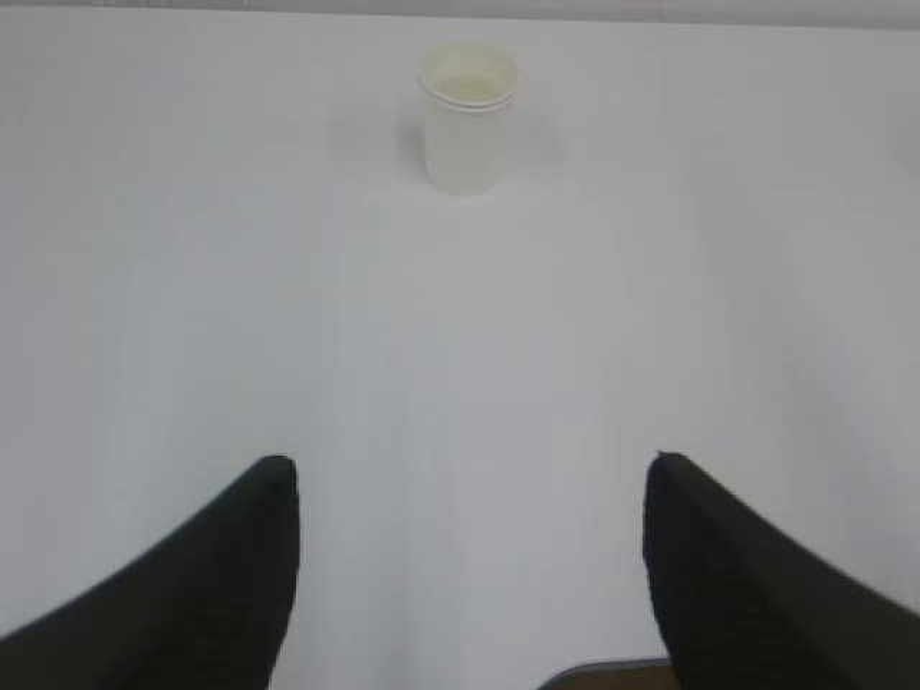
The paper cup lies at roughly 490 millimetres from the camera.
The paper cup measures 56 millimetres across.
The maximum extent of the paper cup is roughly 102 millimetres.
